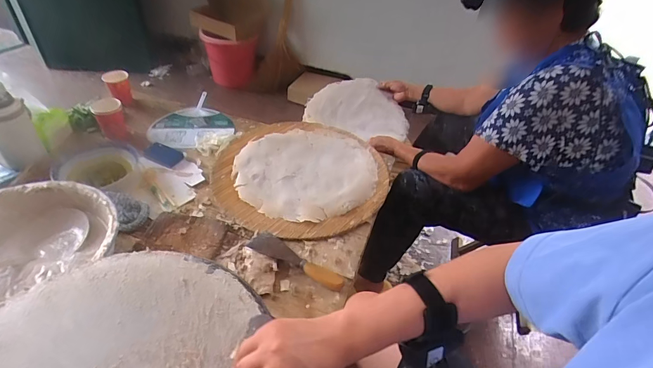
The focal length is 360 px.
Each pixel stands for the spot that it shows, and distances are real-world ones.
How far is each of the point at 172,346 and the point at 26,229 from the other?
45.6cm

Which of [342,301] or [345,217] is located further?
[345,217]

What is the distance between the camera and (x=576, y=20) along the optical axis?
2.588 feet

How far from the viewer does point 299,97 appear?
2.530 m

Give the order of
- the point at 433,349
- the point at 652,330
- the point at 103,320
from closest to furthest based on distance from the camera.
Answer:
1. the point at 652,330
2. the point at 433,349
3. the point at 103,320

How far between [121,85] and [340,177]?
752 millimetres

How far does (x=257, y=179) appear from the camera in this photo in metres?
0.909

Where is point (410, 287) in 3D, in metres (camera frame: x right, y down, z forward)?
(0.090, 0.111, 0.391)

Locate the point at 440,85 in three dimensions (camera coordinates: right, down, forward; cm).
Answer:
(42.0, -36.1, 134.2)

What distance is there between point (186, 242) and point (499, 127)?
0.737 m

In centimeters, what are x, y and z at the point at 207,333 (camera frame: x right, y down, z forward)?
(-14.5, 18.2, 44.4)

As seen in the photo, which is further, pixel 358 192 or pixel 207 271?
pixel 358 192

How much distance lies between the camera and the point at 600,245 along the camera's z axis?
288 millimetres

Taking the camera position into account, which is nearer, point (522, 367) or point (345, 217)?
point (345, 217)

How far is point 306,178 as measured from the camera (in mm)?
937

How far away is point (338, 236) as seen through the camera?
2.618 feet

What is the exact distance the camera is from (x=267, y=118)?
2704 mm

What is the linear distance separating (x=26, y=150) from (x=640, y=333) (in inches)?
44.51

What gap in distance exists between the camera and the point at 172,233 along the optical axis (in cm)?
76.1

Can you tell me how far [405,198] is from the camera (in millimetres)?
956

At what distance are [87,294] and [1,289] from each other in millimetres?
237

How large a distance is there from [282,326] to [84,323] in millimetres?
261

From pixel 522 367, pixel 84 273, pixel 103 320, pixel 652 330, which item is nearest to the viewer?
pixel 652 330
